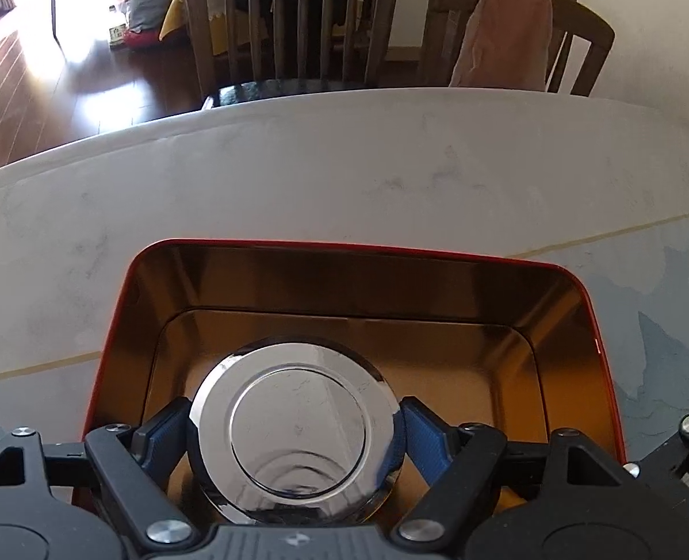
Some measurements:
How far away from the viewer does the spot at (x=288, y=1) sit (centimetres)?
82.4
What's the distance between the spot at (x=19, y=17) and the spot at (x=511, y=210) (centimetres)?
423.9
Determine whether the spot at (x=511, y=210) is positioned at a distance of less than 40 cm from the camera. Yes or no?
yes
